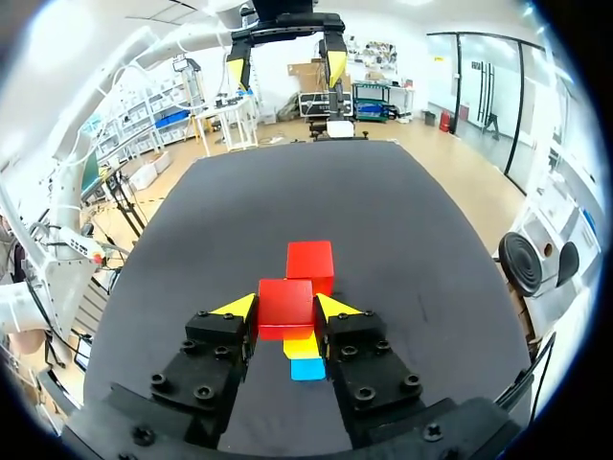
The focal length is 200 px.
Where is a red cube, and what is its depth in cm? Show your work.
Location: (309, 258)
Endpoints: (286, 268), (332, 268)
Size in pixels = 332 - 286 = 46 px
True size ≈ 3.0 cm
Depth = focal length * true size / size in pixels = 200 * 3.0 / 46 = 13.0 cm
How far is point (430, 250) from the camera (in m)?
0.257
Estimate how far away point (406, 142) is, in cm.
250.2
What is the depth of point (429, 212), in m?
0.317
